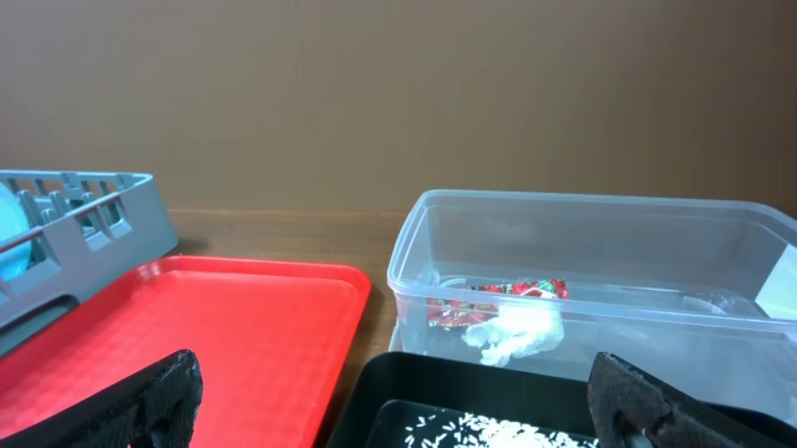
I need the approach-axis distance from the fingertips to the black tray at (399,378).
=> To be level with the black tray at (399,378), the gripper must still advance 15.5 cm.
